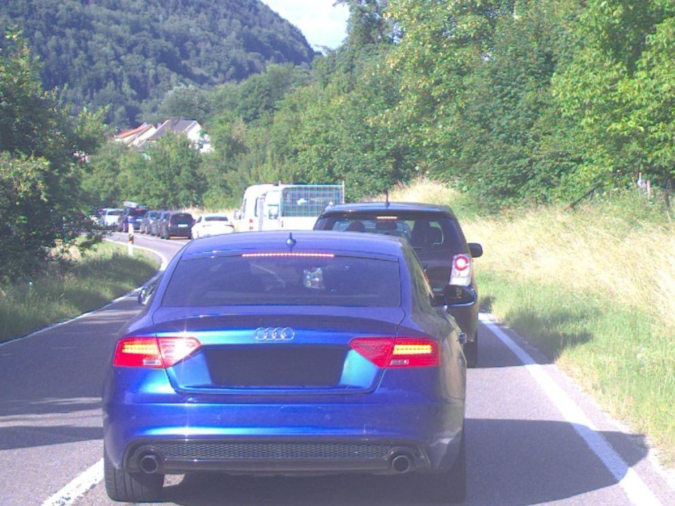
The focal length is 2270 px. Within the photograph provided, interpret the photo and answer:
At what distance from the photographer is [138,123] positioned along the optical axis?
171 ft

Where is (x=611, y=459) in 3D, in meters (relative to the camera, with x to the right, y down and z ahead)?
(1.67, 1.25, 13.80)

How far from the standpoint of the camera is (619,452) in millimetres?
14193

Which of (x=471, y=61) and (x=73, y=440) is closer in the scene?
(x=73, y=440)

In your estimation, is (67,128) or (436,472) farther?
(67,128)

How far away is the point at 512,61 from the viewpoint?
70218 mm

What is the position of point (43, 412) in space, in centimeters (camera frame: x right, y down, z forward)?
(-216, 117, 1674)

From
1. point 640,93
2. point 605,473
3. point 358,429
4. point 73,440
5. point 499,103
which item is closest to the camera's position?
point 358,429

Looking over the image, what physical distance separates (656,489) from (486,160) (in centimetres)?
6650

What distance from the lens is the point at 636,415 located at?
54.8 feet

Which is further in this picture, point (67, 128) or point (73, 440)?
point (67, 128)

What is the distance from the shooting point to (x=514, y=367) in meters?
22.1

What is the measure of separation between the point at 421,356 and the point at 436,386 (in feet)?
0.54

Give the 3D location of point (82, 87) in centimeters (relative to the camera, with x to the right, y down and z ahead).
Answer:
(-574, -370, 5117)

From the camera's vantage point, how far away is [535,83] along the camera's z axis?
69.2m

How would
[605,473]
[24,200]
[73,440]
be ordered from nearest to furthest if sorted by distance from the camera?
[605,473] < [73,440] < [24,200]

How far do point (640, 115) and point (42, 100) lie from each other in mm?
12776

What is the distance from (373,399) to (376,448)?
23 cm

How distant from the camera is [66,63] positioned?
44.9 metres

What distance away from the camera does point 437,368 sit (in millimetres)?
10651

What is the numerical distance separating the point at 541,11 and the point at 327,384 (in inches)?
2374

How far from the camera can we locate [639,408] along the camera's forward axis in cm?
1672

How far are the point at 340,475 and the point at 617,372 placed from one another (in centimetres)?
953
